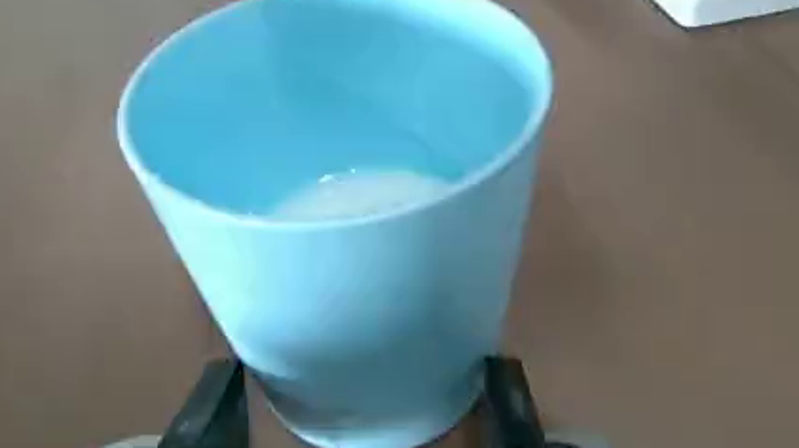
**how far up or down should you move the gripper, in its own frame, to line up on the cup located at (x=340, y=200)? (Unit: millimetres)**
36 millimetres up.

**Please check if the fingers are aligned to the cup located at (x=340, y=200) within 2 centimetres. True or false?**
False.

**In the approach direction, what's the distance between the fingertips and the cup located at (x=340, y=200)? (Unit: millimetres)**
About 18 millimetres.

